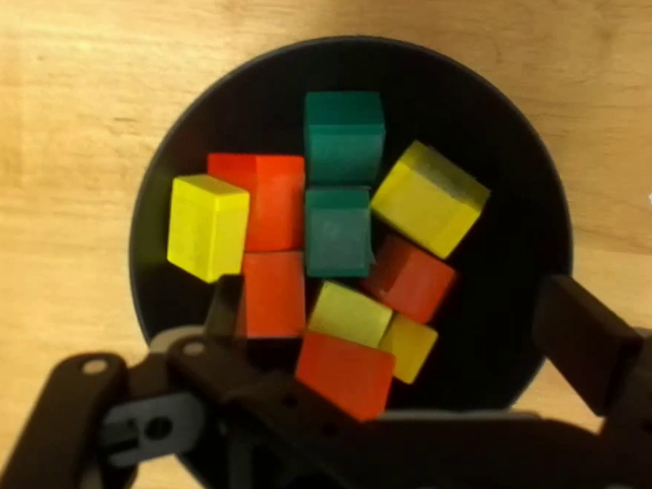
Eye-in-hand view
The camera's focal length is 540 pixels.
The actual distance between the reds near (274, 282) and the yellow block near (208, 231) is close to four centimetres.
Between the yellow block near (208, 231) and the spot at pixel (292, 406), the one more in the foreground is the spot at pixel (292, 406).
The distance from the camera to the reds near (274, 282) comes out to twenty-three centimetres.
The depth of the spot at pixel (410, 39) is twenty-six centimetres.
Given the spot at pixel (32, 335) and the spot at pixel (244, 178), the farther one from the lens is the spot at pixel (32, 335).
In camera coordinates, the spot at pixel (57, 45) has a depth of twenty-five centimetres.
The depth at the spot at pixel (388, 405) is twenty-five centimetres.
